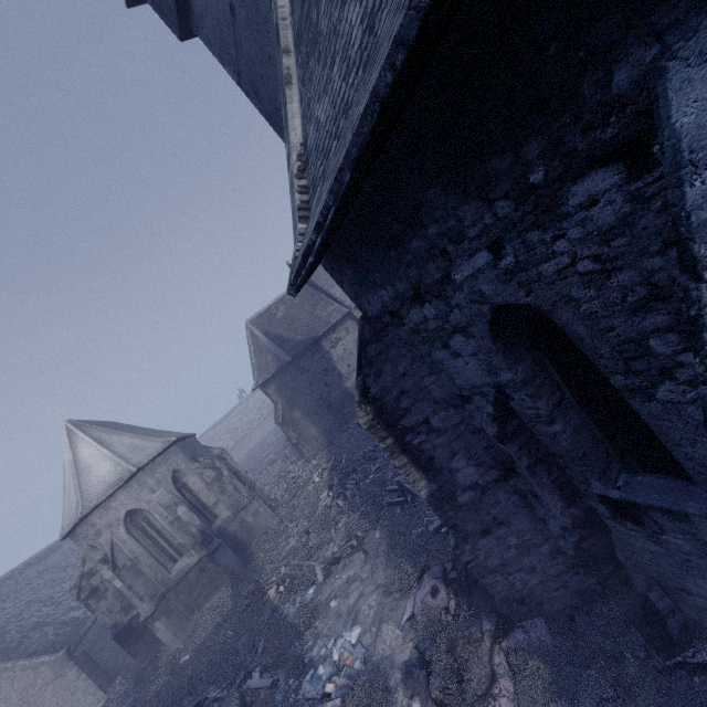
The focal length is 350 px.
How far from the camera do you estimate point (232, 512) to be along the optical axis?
19953mm

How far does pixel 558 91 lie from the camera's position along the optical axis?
1982 millimetres

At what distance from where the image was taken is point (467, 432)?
5.34 metres

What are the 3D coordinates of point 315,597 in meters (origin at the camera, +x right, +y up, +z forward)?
(-1.29, -8.23, 11.94)

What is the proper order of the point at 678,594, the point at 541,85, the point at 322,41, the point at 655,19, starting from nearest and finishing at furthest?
the point at 655,19, the point at 541,85, the point at 322,41, the point at 678,594

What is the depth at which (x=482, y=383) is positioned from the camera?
14.5 ft

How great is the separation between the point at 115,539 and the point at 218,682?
8.57 meters

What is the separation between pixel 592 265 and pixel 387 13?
225cm

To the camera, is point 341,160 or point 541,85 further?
point 341,160

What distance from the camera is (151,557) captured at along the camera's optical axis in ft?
55.8

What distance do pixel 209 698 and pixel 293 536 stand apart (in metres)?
6.91

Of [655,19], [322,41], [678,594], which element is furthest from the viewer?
[678,594]

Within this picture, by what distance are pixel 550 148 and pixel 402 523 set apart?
36.1ft

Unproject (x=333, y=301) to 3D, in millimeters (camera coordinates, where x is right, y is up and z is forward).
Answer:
(-1646, 4226, 28469)

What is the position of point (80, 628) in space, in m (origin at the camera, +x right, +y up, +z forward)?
(-15.72, -15.79, 20.33)

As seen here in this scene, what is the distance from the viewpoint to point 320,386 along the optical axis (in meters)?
26.2

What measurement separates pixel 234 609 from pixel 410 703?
10806 millimetres

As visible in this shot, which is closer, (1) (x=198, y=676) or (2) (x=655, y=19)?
(2) (x=655, y=19)

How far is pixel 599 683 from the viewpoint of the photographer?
4676 mm

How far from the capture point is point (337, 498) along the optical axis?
1709cm

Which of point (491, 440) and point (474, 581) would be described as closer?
point (491, 440)

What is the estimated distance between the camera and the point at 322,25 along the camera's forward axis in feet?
13.0

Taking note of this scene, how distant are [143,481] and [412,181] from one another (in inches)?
774
